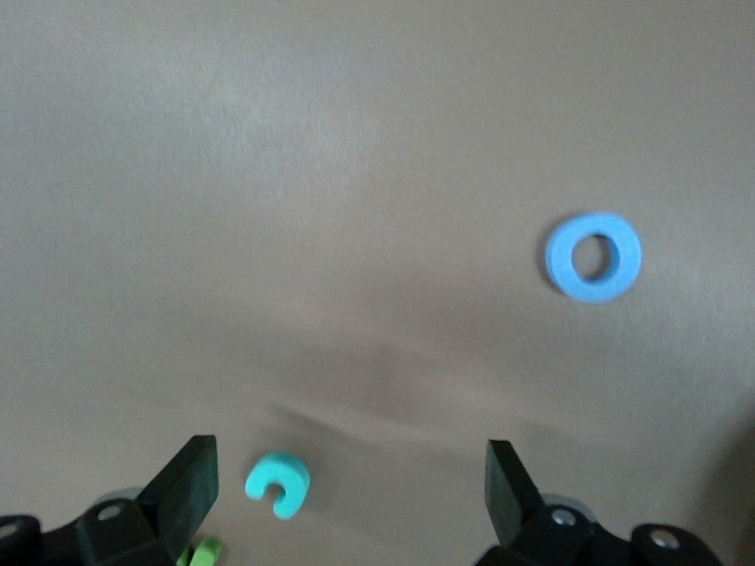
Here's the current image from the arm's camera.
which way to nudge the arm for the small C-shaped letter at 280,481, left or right left
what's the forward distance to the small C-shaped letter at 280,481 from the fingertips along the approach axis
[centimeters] approx. 2.0 centimeters
